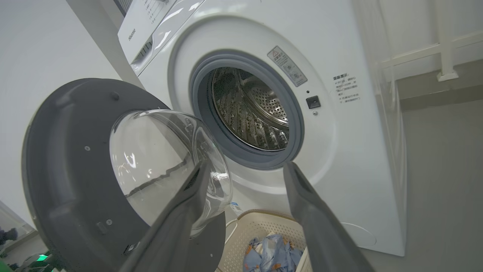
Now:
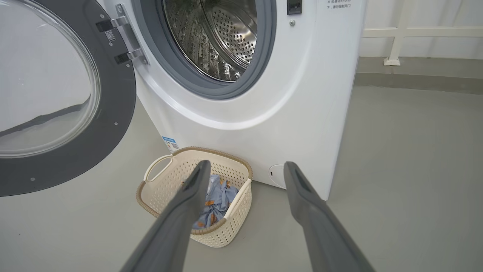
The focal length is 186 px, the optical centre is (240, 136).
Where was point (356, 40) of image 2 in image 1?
[375, 122]
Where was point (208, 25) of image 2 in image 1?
[250, 101]
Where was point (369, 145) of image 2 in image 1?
[446, 181]
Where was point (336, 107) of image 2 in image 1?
[378, 173]
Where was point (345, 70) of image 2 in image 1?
[374, 143]
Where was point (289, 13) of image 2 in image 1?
[310, 107]
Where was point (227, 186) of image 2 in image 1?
[291, 248]
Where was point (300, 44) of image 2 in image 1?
[327, 126]
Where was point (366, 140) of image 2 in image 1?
[441, 176]
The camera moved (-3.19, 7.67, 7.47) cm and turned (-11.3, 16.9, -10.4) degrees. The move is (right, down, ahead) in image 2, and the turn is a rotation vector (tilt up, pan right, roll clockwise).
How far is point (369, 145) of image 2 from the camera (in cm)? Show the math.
Same point in image 1: (446, 181)
Lens distortion: too large to triangulate
Depth by eye ≈ 62.6 cm
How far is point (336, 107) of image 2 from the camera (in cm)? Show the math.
Same point in image 1: (378, 173)
Lens distortion: small
With the camera's turn undone = (378, 173) rotated by (11.3, -16.9, 10.4) degrees = (300, 149)
Disparity in y = 149 - 107 = 42 px
Pixels from centre = 149 - 136 = 13 px
Depth = (focal length × move down - pixels from centre × move ahead) / disparity = (186 × 7.67 - 13 × 7.47) / 42 = (1426.62 - 97.11) / 42 = 1329.51 / 42 = 31.7 cm
